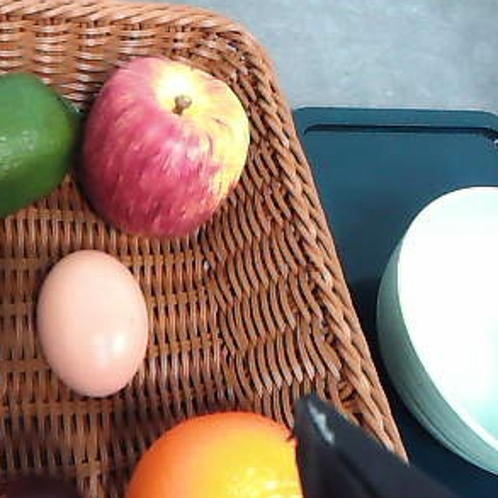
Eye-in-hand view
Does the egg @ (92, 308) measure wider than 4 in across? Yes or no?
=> No.
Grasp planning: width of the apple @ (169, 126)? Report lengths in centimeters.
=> About 6.7 cm, judging by the image.
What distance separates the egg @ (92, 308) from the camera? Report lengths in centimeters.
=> Somewhere near 29.5 cm.
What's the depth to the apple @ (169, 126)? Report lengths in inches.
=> Roughly 12.0 in.
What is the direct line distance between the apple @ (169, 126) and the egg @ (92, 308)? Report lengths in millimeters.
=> My estimate is 78 mm.
